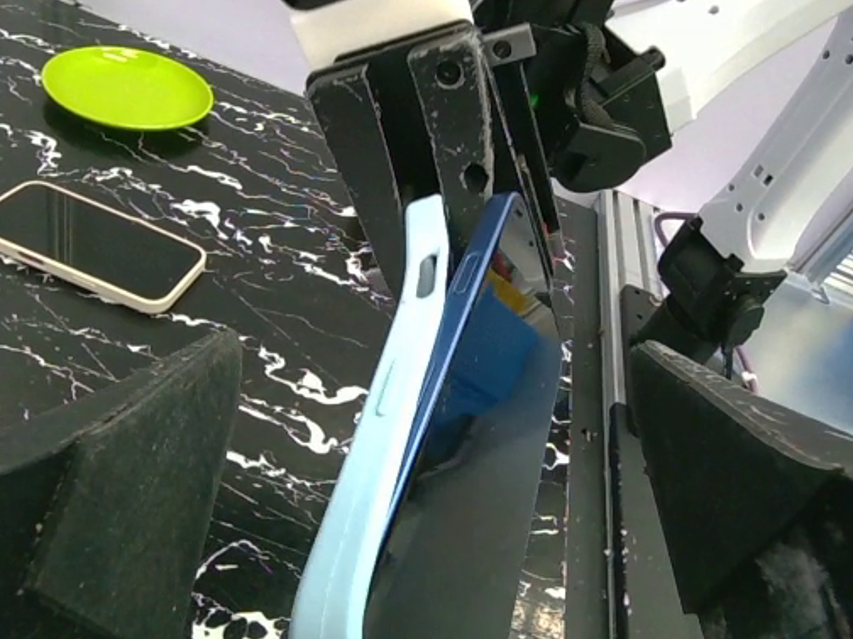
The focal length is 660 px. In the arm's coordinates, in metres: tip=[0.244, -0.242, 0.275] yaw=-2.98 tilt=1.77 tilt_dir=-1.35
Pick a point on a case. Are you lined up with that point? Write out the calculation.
Case: pixel (385, 420)
Going straight down, the gripper lands at: (437, 358)
Error right in the image ≈ -0.011 m
Error up in the image ≈ -0.025 m
Image right, in the arm's axes = (cos(yaw), sin(yaw)) = (cos(-2.98), sin(-2.98)) = (-0.987, -0.161)
Image up, in the arm's axes = (-sin(yaw), cos(yaw)) = (0.161, -0.987)
Move = error right × image right + error up × image up = -0.011 × (-0.987, -0.161) + (-0.025) × (0.161, -0.987) = (0.007, 0.026) m
Goal = tip + move = (0.244, -0.242) + (0.007, 0.026) = (0.251, -0.216) m
Distance to move = √(0.007² + 0.026²) = 0.027 m
Lined up (within 0.02 m)? 0.027 ≥ 0.02, so no
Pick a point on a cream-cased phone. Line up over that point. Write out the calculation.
Cream-cased phone: pixel (88, 245)
Going straight down, the gripper lands at: (437, 358)
Error right in the image ≈ -0.194 m
Error up in the image ≈ 0.284 m
Image right, in the arm's axes = (cos(yaw), sin(yaw)) = (cos(-2.98), sin(-2.98)) = (-0.987, -0.161)
Image up, in the arm's axes = (-sin(yaw), cos(yaw)) = (0.161, -0.987)
Move = error right × image right + error up × image up = -0.194 × (-0.987, -0.161) + 0.284 × (0.161, -0.987) = (0.237, -0.249) m
Goal = tip + move = (0.244, -0.242) + (0.237, -0.249) = (0.481, -0.491) m
Distance to move = √(0.237² + (-0.249)²) = 0.344 m
Already lined up (within 0.02 m)? 0.344 ≥ 0.02, so no
